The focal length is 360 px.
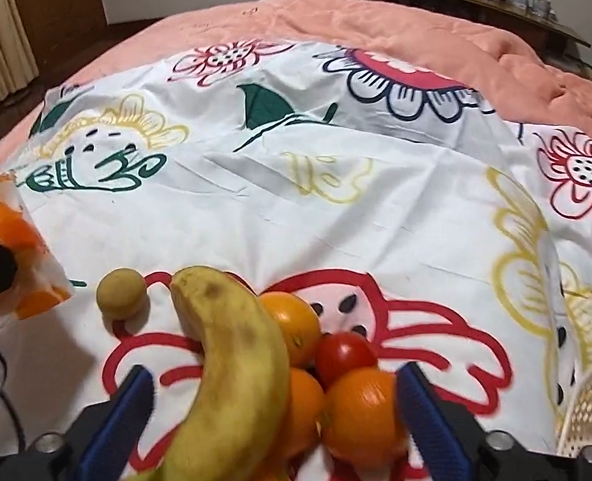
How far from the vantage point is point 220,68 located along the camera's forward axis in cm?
51.5

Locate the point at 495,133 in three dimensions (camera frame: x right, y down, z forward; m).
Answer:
(0.236, -0.130, 0.372)

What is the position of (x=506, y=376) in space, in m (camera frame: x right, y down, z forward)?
(0.105, 0.064, 0.148)

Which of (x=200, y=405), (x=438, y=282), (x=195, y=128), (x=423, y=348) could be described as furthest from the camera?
(x=195, y=128)

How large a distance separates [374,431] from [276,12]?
1127 mm

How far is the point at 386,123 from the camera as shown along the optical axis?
1.204ft

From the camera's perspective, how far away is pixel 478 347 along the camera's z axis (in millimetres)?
160

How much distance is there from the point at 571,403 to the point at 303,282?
0.679ft

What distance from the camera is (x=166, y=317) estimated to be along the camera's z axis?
17.6 cm

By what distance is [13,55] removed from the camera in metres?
2.07

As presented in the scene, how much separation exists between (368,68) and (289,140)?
0.18 metres

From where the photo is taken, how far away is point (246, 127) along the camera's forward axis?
0.43 metres

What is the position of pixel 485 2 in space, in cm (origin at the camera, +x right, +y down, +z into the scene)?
(111.8, -140.3, 156.9)

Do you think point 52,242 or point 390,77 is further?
point 390,77

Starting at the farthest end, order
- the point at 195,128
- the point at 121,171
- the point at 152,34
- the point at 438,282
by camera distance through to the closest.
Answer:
the point at 152,34, the point at 195,128, the point at 121,171, the point at 438,282

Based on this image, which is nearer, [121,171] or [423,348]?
[423,348]

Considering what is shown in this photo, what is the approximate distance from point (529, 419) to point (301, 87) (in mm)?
394

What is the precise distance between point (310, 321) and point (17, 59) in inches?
136.38

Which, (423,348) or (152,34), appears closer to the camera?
(423,348)

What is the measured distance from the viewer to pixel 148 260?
0.644 feet

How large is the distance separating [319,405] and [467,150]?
1.051 ft

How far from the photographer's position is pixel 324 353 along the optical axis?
0.16 m

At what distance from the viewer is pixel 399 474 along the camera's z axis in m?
0.12
